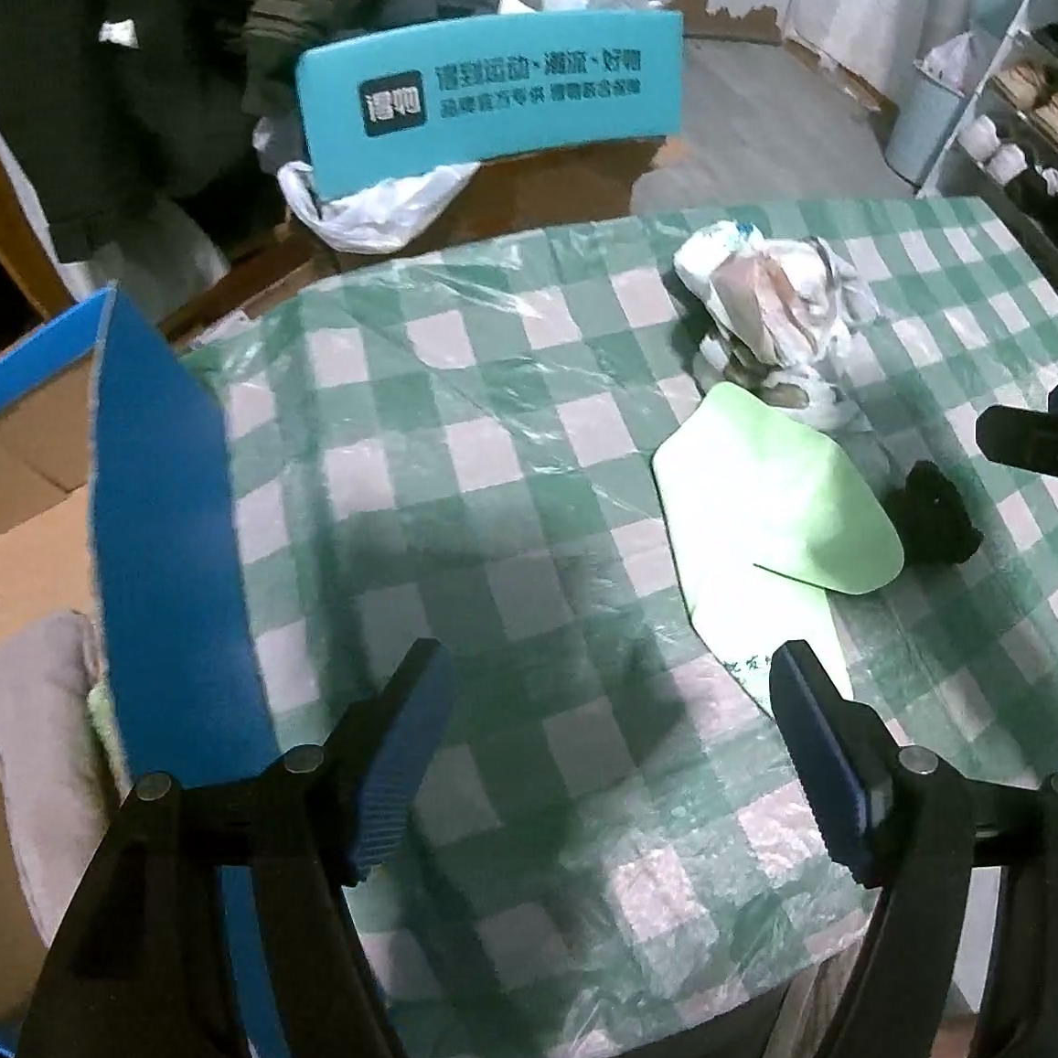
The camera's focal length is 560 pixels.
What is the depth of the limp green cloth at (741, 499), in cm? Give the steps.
Actual size ≈ 13.1 cm
Endpoints: (687, 422), (839, 640)
Size in pixels = √((839 − 687)² + (640 − 422)²) = 266 px
Distance from the camera = focal length × actual size ÷ size in pixels = 560 × 13.1 ÷ 266 = 27.6 cm
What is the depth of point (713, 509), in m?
0.260
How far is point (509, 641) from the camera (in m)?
0.222
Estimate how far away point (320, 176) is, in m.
0.355
